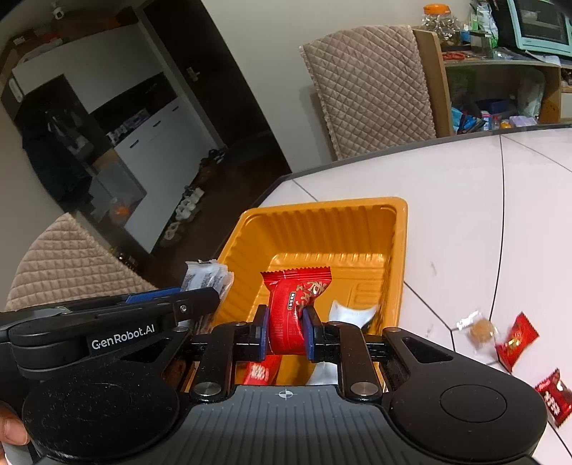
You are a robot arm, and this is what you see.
If I'm looking through this camera, how far away is the red snack packet @ 291,304?
a) 269 mm b) 76 mm c) 506 mm d) 143 mm
Answer:
d) 143 mm
Please tell me the depth of the white packet @ 351,314 as seen from the camera.
a) 589 mm b) 272 mm c) 185 mm d) 400 mm
Answer:
b) 272 mm
Tell which is farther away: pixel 276,207 or pixel 348,54.
a) pixel 348,54 b) pixel 276,207
Answer:
a) pixel 348,54
